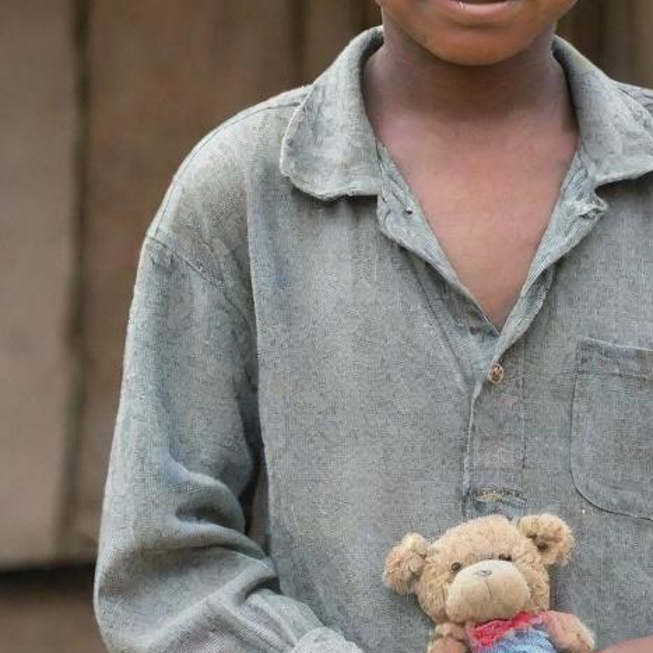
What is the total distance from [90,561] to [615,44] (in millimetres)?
1829

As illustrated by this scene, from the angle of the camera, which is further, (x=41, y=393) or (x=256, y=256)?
(x=41, y=393)

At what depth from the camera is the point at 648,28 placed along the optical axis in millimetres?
5050

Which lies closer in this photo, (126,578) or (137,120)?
(126,578)

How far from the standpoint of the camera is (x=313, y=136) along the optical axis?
1.80 metres

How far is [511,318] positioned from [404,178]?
0.51ft

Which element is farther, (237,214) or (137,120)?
(137,120)

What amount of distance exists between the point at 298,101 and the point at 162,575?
402 millimetres

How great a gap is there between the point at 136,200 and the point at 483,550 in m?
3.77

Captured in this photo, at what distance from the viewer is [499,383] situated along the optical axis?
1705mm

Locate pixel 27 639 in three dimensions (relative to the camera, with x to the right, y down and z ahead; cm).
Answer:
(-70, 73, 528)

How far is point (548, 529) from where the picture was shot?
66.3 inches

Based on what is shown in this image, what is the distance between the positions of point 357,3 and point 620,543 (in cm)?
369

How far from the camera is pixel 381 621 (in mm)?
1728

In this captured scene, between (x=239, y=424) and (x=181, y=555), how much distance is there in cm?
12

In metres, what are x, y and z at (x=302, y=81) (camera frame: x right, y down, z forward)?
(-0.06, -0.59, 5.31)

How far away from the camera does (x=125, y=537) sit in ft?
5.67

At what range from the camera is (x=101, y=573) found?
5.78 feet

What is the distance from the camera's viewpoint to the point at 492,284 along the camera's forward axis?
1.74 metres

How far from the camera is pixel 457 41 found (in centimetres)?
169

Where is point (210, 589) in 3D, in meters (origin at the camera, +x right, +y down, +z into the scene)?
(-0.09, 0.20, 1.73)
